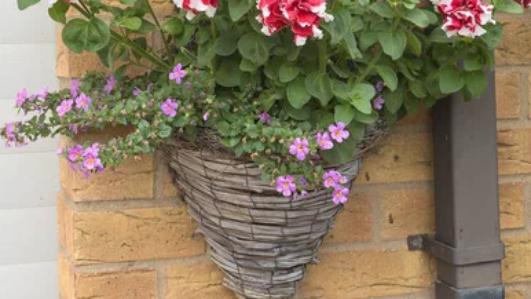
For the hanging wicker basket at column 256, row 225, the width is 0.3 metres.
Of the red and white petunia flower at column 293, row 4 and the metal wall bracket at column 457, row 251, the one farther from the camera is the metal wall bracket.
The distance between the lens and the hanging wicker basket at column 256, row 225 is 1.8 metres.
